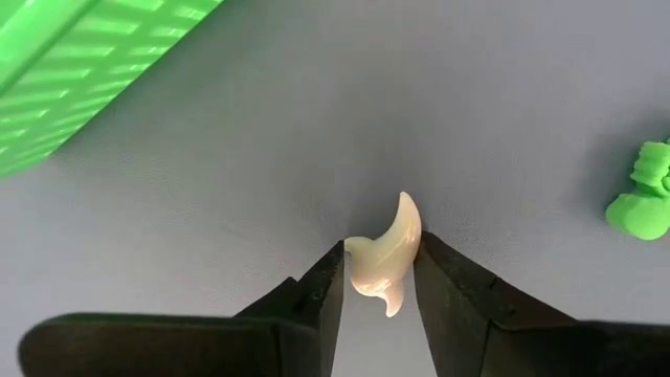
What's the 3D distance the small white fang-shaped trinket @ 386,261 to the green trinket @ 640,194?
7.2 centimeters

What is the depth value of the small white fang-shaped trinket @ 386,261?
10.2 centimeters

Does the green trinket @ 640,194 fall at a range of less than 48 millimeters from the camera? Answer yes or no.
no

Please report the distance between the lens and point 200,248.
11.1 centimeters

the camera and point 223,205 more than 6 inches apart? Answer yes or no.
no

